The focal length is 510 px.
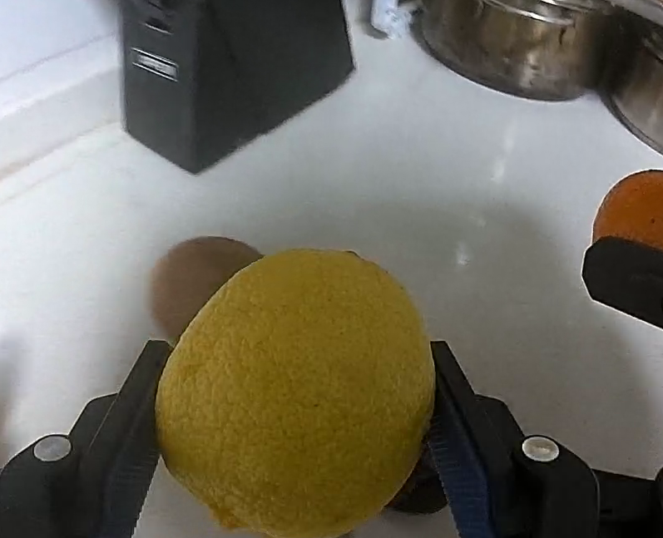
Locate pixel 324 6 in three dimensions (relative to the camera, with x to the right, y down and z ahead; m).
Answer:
(-0.003, -0.176, 0.313)

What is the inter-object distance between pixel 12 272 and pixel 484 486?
27.8 cm

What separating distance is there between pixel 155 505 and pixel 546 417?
0.591 feet

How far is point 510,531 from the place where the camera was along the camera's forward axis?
0.212 feet

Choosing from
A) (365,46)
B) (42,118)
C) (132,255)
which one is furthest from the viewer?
(365,46)

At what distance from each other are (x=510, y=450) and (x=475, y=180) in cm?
27.8

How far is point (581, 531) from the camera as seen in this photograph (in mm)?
58

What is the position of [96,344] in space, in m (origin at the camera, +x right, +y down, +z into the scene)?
(-0.115, 0.040, 0.233)

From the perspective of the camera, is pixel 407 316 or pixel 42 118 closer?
pixel 407 316

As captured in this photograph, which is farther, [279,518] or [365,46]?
[365,46]

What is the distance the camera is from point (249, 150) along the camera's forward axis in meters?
0.34

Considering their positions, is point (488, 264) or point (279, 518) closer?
point (279, 518)

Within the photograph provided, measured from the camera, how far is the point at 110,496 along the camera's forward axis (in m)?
0.07

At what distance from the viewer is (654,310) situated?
10.6 cm

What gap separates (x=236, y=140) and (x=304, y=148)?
1.86 inches

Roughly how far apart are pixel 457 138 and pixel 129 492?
13.46 inches

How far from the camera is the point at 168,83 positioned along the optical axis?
281 mm

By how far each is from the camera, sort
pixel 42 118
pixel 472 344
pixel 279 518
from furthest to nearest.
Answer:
pixel 42 118 > pixel 472 344 > pixel 279 518

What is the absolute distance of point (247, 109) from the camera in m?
0.31

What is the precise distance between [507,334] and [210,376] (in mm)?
207

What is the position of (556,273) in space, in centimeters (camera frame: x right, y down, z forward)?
(13.4, 0.5, 28.4)

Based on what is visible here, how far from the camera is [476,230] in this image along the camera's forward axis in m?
0.30

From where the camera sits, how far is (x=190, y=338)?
3.50 inches
